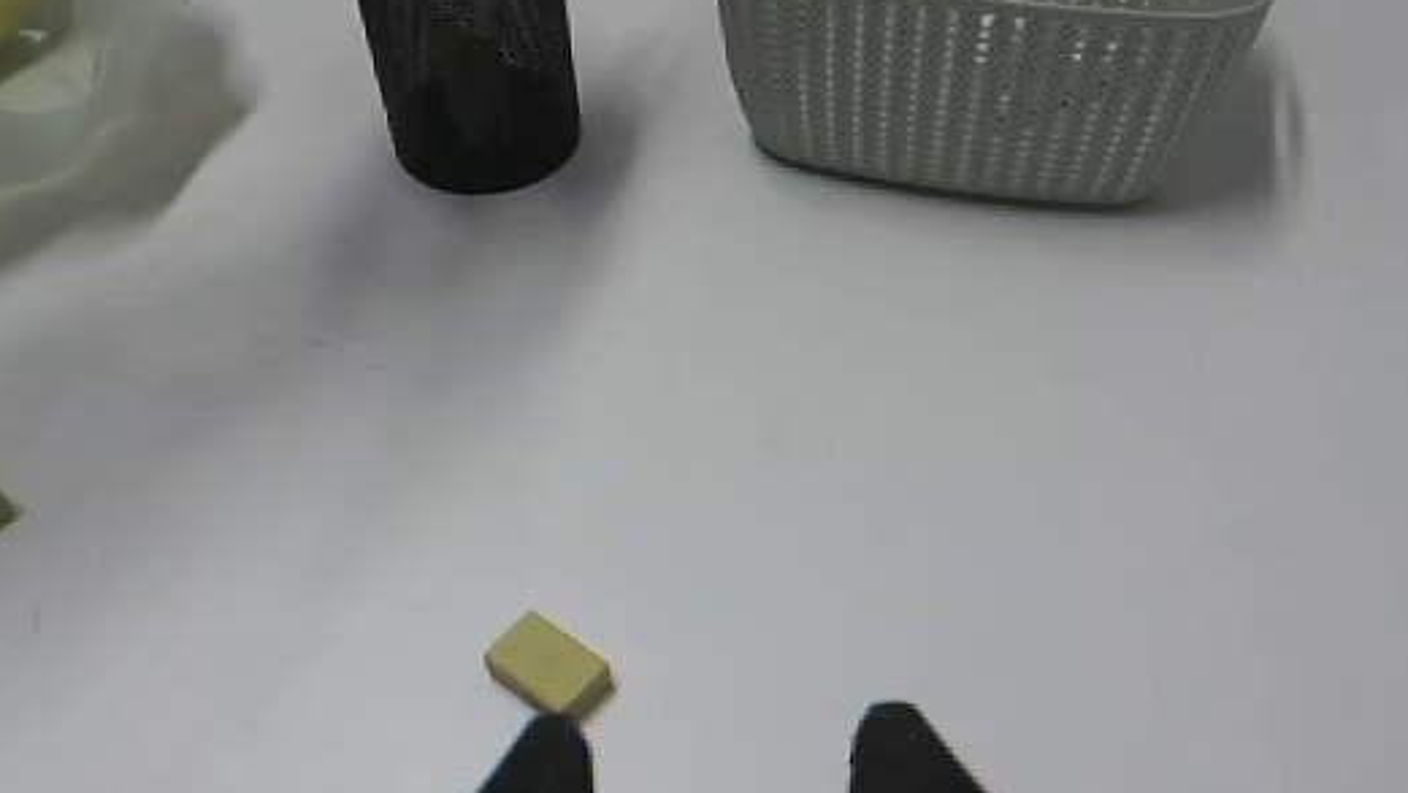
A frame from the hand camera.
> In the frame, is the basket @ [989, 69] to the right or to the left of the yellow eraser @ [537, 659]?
Right
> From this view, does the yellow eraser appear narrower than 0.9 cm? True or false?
False
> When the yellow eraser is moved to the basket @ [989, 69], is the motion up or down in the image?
Up
